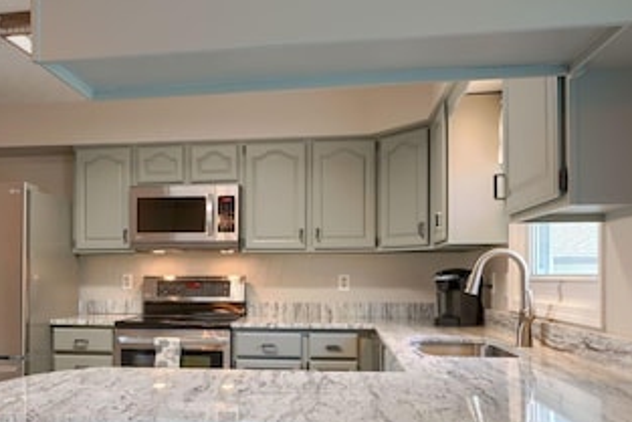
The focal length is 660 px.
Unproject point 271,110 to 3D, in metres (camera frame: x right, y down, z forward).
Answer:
(-0.31, -0.65, 4.41)

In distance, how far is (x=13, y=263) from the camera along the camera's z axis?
3761mm

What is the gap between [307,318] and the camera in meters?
4.62

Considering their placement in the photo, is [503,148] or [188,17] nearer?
[188,17]

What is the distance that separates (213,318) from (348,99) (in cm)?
167

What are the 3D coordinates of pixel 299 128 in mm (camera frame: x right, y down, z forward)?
(-125, -527, 4387)

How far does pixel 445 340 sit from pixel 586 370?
126 cm

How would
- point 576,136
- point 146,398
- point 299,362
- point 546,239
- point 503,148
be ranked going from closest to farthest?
point 146,398 → point 576,136 → point 503,148 → point 546,239 → point 299,362

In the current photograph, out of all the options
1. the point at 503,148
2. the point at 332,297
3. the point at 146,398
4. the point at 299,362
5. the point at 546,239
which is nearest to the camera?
the point at 146,398

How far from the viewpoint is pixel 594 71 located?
66.7 inches

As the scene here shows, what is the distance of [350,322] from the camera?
449 centimetres

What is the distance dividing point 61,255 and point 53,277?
21 cm

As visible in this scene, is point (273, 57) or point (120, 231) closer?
point (273, 57)

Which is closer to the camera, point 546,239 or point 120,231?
point 546,239

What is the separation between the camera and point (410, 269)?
4705 millimetres

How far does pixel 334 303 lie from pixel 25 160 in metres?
2.60

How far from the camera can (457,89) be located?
339 cm

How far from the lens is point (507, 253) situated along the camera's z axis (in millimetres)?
2571

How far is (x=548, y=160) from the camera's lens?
189 centimetres

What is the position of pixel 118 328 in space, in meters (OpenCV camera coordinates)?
(-1.26, 0.75, 4.03)

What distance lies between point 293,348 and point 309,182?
1118 mm

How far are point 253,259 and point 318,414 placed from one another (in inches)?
136

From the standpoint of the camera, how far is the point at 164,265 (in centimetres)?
469
